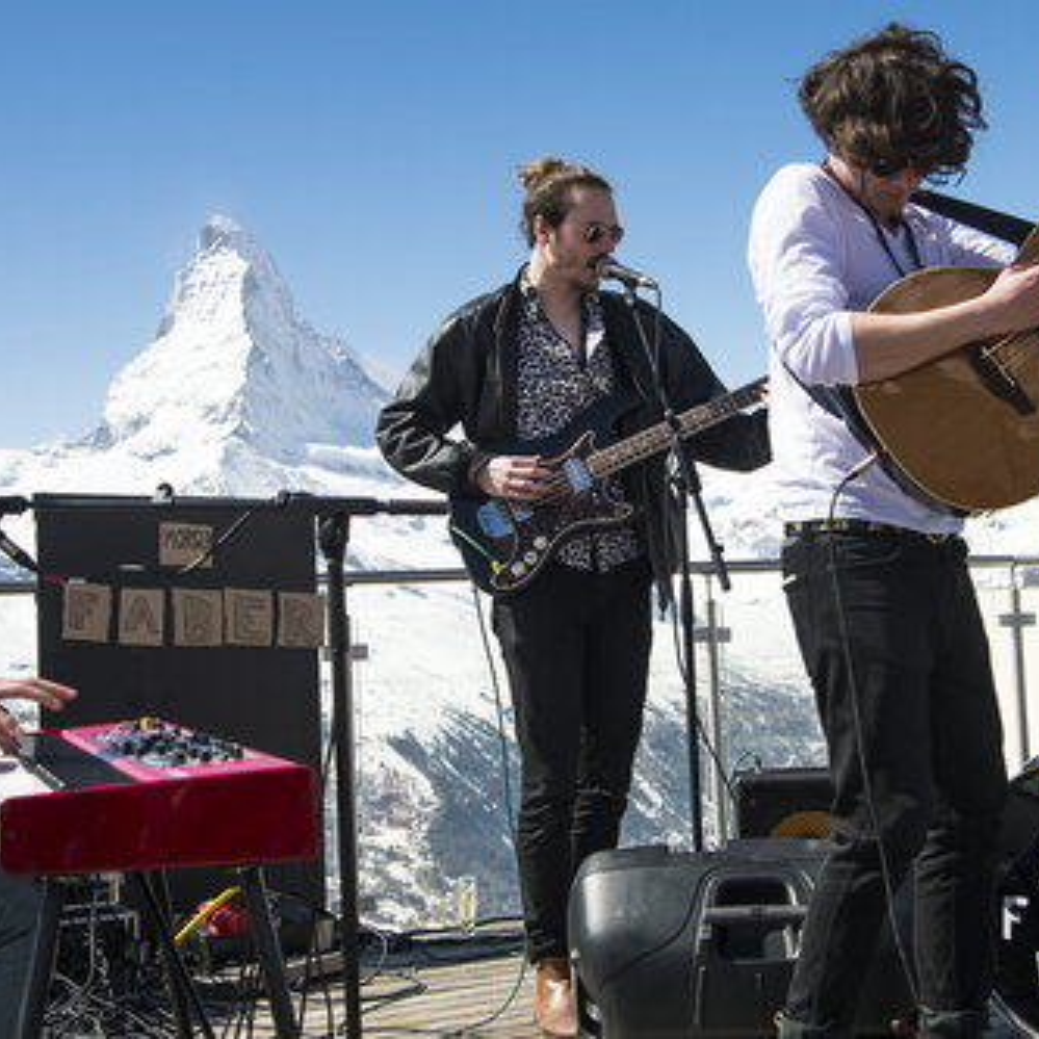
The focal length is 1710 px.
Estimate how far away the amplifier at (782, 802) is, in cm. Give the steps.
Opposite edges: (730, 802), (832, 802)
True size ≈ 26.8 cm
Apparent size = 832 − 730 = 102 px
Depth = focal length × true size ÷ apparent size = 1710 × 26.8 ÷ 102 = 449.3 cm
